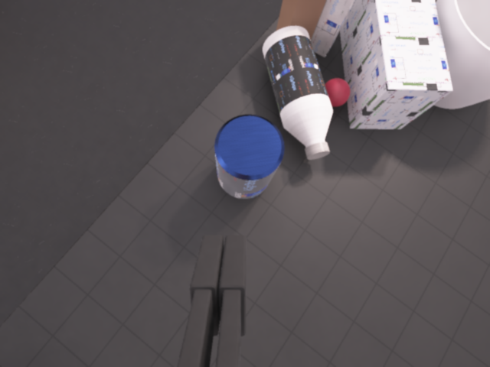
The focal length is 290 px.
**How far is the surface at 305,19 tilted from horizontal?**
90°

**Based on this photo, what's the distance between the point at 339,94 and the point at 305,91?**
68 mm

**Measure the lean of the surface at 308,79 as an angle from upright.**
84°

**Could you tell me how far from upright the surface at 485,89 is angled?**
6°

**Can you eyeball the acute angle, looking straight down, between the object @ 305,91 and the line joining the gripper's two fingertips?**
77°

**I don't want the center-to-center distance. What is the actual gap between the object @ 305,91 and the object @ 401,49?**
40 mm

